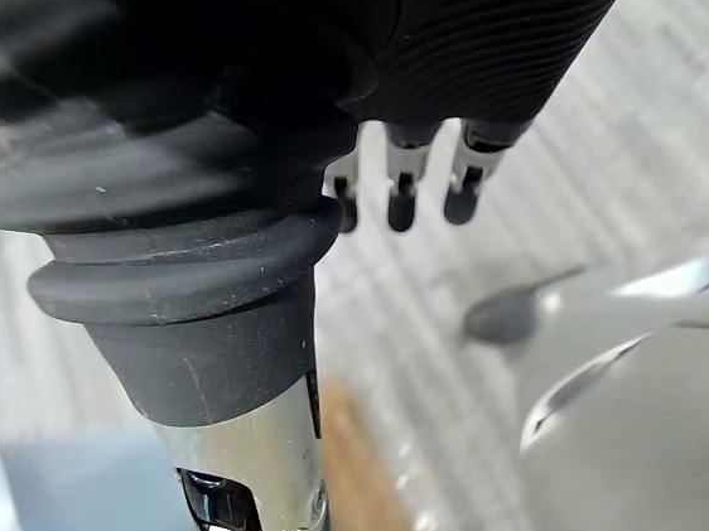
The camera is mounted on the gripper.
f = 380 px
<question>Which one is less deep in the scene, point (310, 524) or point (215, 392)?</question>
<answer>Point (215, 392)</answer>
<question>Distance from camera to point (207, 362): does it exceed 150 millimetres? True or false?</question>
<answer>False</answer>
<question>Which would the camera see as farther away: point (476, 419) or point (530, 1)?</question>
<answer>Point (476, 419)</answer>
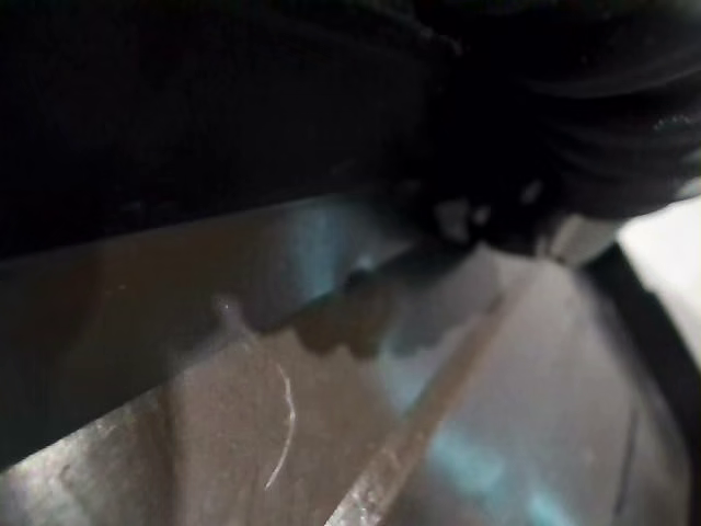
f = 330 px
<question>Which one is less deep in the scene, point (341, 81) or point (89, 499)?</question>
<answer>Point (89, 499)</answer>
<question>Distance from camera to point (309, 153): does it exceed 200 millimetres? True or false?</question>
<answer>False</answer>
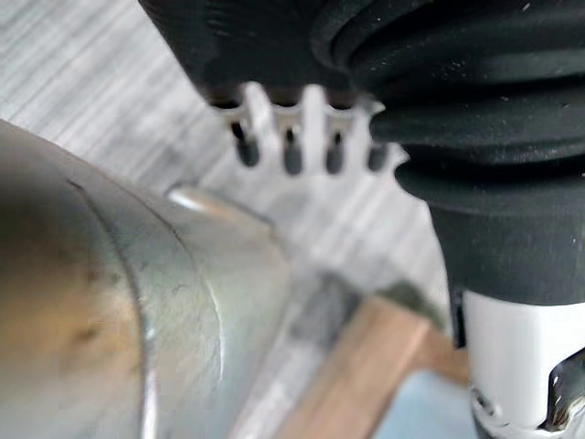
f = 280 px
<question>Which one is less deep in the scene, point (151, 420) or point (186, 178)?</question>
<answer>Point (151, 420)</answer>
<question>Distance from camera to point (164, 25): does it exceed 37 millimetres? True or false?</question>
<answer>True</answer>
